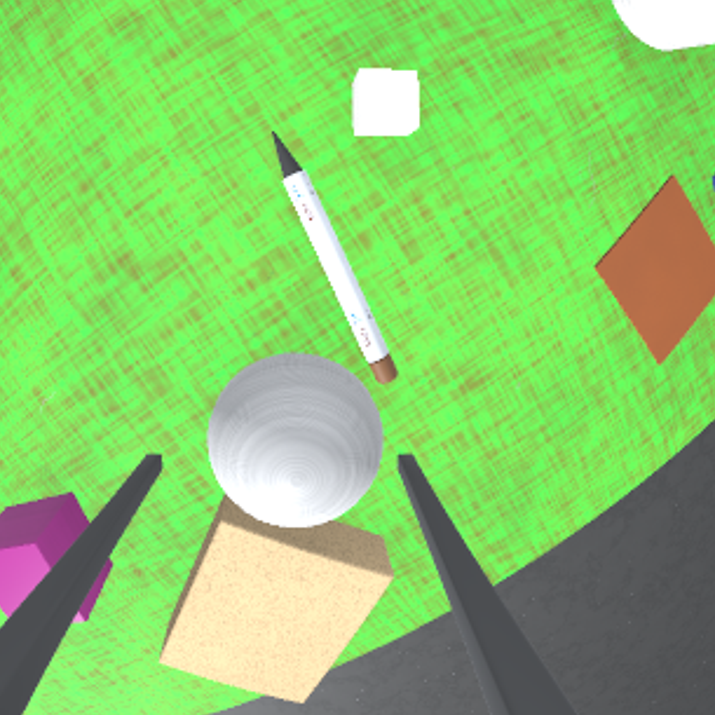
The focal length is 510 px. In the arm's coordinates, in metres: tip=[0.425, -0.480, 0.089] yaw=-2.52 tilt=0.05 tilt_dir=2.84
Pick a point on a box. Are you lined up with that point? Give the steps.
Box: pixel (273, 601)
Going straight down, the gripper lands at: (278, 460)
Offset right in the image ≈ -0.007 m
Offset up in the image ≈ -0.089 m
Image right, in the arm's axes = (cos(yaw), sin(yaw)) = (cos(-2.52), sin(-2.52)) = (-0.813, -0.582)
Image up, in the arm's axes = (-sin(yaw), cos(yaw)) = (0.582, -0.813)
Move = offset right × image right + offset up × image up = -0.007 × (-0.813, -0.582) + (-0.089) × (0.582, -0.813) = (-0.046, 0.076) m
Goal = tip + move = (0.425, -0.480) + (-0.046, 0.076) = (0.379, -0.404) m
Distance to move = √((-0.046)² + 0.076²) = 0.089 m
Lined up (within 0.02 m)? 0.089 ≥ 0.02, so no
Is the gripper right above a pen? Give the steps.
Pen: pixel (336, 266)
Going straight down, the gripper lands at: (278, 460)
Offset right in the image ≈ 0.023 m
Offset up in the image ≈ 0.056 m
Image right, in the arm's axes = (cos(yaw), sin(yaw)) = (cos(-2.52), sin(-2.52)) = (-0.813, -0.582)
Image up, in the arm's axes = (-sin(yaw), cos(yaw)) = (0.582, -0.813)
Move = offset right × image right + offset up × image up = 0.023 × (-0.813, -0.582) + 0.056 × (0.582, -0.813) = (0.014, -0.059) m
Goal = tip + move = (0.425, -0.480) + (0.014, -0.059) = (0.439, -0.539) m
Distance to move = √(0.014² + (-0.059)²) = 0.061 m
Lined up (within 0.02 m)? 0.061 ≥ 0.02, so no
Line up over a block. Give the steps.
Block: pixel (31, 549)
Going straight down, the gripper lands at: (278, 460)
Offset right in the image ≈ -0.111 m
Offset up in the image ≈ -0.056 m
Image right, in the arm's axes = (cos(yaw), sin(yaw)) = (cos(-2.52), sin(-2.52)) = (-0.813, -0.582)
Image up, in the arm's axes = (-sin(yaw), cos(yaw)) = (0.582, -0.813)
Move = offset right × image right + offset up × image up = -0.111 × (-0.813, -0.582) + (-0.056) × (0.582, -0.813) = (0.058, 0.110) m
Goal = tip + move = (0.425, -0.480) + (0.058, 0.110) = (0.483, -0.370) m
Distance to move = √(0.058² + 0.110²) = 0.124 m
Lined up to begin with (within 0.02 m)? 0.124 ≥ 0.02, so no
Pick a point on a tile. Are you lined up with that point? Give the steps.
Tile: pixel (664, 270)
Going straight down, the gripper lands at: (278, 460)
Offset right in the image ≈ 0.193 m
Offset up in the image ≈ 0.058 m
Image right, in the arm's axes = (cos(yaw), sin(yaw)) = (cos(-2.52), sin(-2.52)) = (-0.813, -0.582)
Image up, in the arm's axes = (-sin(yaw), cos(yaw)) = (0.582, -0.813)
Move = offset right × image right + offset up × image up = 0.193 × (-0.813, -0.582) + 0.058 × (0.582, -0.813) = (-0.123, -0.159) m
Goal = tip + move = (0.425, -0.480) + (-0.123, -0.159) = (0.302, -0.639) m
Distance to move = √((-0.123)² + (-0.159)²) = 0.201 m
Lined up (within 0.02 m)? 0.201 ≥ 0.02, so no
